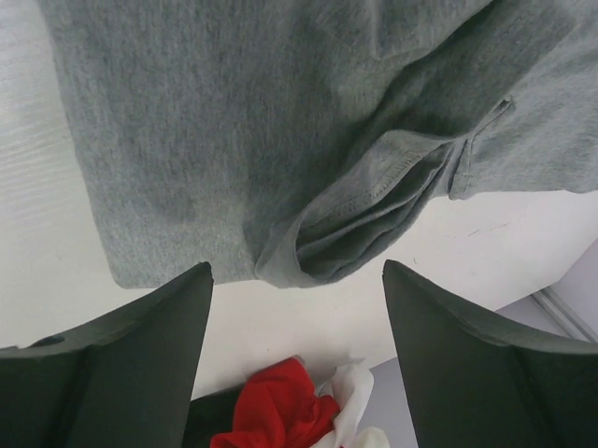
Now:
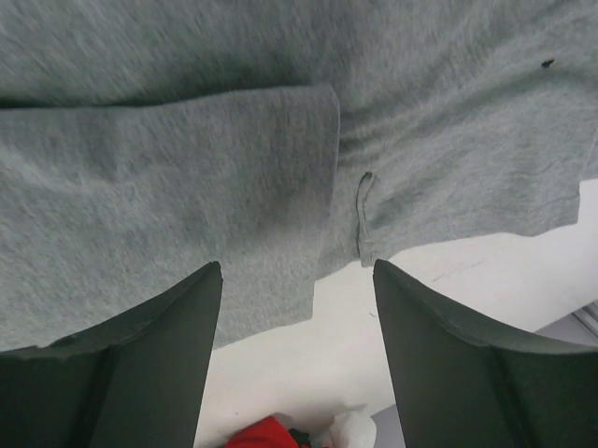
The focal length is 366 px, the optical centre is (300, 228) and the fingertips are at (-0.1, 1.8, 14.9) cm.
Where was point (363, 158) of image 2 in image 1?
[520, 84]
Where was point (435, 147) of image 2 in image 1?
[544, 94]
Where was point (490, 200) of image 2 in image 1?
[555, 156]
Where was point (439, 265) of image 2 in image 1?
[480, 219]
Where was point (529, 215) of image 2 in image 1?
[584, 173]
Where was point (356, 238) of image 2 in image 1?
[452, 172]
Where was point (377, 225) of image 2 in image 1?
[480, 159]
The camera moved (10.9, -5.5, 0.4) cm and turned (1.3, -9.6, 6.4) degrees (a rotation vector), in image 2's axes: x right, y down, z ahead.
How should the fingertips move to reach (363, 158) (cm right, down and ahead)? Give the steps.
Match in image 1: (520, 84)
Lens distortion: small
Corrected for the turn = (520, 84) rotated by (-1.3, 9.6, -6.4) degrees = (591, 47)
Parallax in x = 591 − 363 = 228 px
Pixels from centre = 591 − 300 = 291 px
Depth = (focal length × move right − pixels from centre × move ahead) / parallax = (366 × 10.9 − 291 × 0.4) / 228 = (3989.4 − 116.4) / 228 = 3873 / 228 = 17.0 cm
Right of the camera = (x − centre x) × depth / focal length = (363 − 300) × 17.0 / 366 = 2.9 cm
Down from the camera = (y − centre y) × depth / focal length = (158 − 228) × 17.0 / 366 = -3.3 cm
Offset = (right, down, depth) − fingertips = (2.9, -3.3, 17.0) − (-0.1, 1.8, 14.9) = (3.0, -5.1, 2.1) cm
Is that point where the fingertips would close? no
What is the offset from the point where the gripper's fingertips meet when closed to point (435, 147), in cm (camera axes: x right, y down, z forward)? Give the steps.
Match in image 1: (544, 94)
Lens distortion: small
Corrected for the turn = (544, 94) rotated by (-1.3, 9.6, -6.4) degrees = (622, 52)
Parallax in x = 622 − 435 = 187 px
Pixels from centre = 622 − 300 = 322 px
Depth = (focal length × move right − pixels from centre × move ahead) / parallax = (366 × 10.9 − 322 × 0.4) / 187 = (3989.4 − 128.8) / 187 = 3860.6 / 187 = 20.6 cm
Right of the camera = (x − centre x) × depth / focal length = (435 − 300) × 20.6 / 366 = 7.6 cm
Down from the camera = (y − centre y) × depth / focal length = (147 − 228) × 20.6 / 366 = -4.6 cm
Offset = (right, down, depth) − fingertips = (7.6, -4.6, 20.6) − (-0.1, 1.8, 14.9) = (7.7, -6.4, 5.7) cm
Is that point where the fingertips would close? no
